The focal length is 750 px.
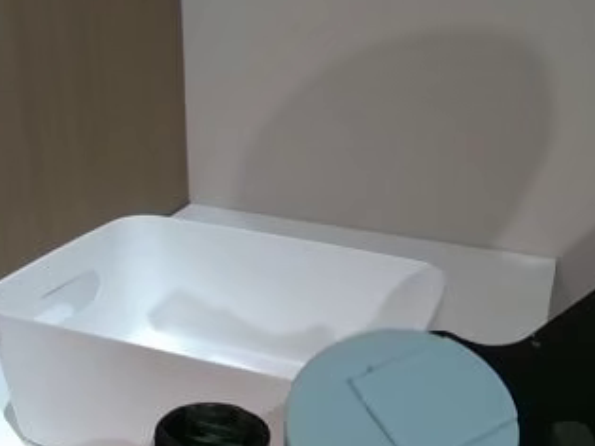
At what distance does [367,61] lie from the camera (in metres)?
0.858

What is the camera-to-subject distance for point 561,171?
2.680 ft

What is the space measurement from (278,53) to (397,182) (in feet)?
0.688

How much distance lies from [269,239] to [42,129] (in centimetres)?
25.8

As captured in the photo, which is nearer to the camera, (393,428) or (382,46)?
(393,428)

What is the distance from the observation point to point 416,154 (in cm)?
87.3

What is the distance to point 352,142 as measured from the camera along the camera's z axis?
2.946 feet

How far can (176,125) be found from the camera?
3.140ft

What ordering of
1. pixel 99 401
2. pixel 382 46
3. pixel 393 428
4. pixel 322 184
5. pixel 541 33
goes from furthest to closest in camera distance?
pixel 322 184 → pixel 382 46 → pixel 541 33 → pixel 99 401 → pixel 393 428

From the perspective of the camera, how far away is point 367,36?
84.9 cm

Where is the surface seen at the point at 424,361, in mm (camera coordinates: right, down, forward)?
(28, 30, 161)

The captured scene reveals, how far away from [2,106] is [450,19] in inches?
18.18

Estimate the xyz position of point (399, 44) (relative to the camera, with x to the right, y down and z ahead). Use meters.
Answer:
(0.117, -0.203, 0.837)

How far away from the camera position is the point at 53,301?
1.942 feet

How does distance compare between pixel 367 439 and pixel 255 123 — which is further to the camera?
pixel 255 123

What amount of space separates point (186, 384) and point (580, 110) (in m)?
0.543

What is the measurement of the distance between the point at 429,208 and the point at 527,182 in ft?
0.399

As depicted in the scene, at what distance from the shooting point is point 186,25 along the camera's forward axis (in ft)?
3.049

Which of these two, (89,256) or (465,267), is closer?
(89,256)

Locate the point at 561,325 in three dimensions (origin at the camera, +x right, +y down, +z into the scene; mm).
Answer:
(91, 36, 249)

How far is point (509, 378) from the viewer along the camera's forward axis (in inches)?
9.01

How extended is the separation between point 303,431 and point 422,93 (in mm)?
730

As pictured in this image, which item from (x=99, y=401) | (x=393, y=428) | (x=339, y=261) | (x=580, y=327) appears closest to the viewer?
(x=393, y=428)
